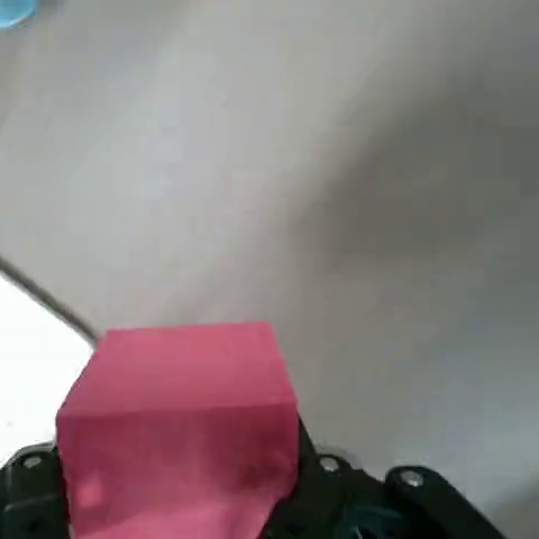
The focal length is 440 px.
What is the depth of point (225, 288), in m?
0.318
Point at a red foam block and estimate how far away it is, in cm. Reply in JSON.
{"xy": [177, 416], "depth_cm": 11.3}
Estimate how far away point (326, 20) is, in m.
0.249
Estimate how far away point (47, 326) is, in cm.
35.5
